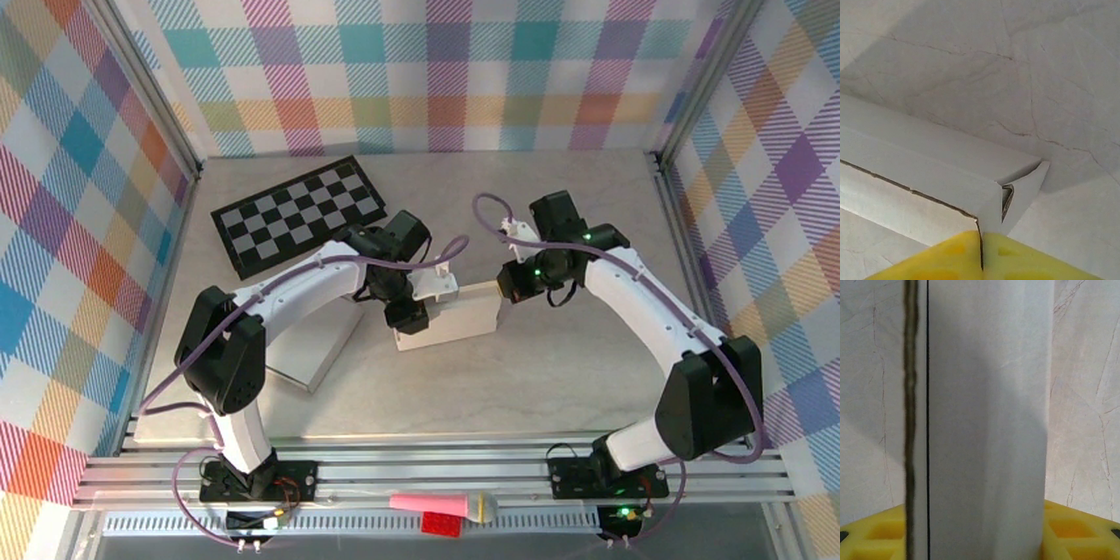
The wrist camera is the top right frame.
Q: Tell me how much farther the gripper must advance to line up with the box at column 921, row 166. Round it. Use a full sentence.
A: Along the tool axis, the box at column 921, row 166 sits beyond the tool tip by 3 cm.
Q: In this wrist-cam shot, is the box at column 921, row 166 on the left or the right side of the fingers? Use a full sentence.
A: In this image, the box at column 921, row 166 sits on the gripper's left.
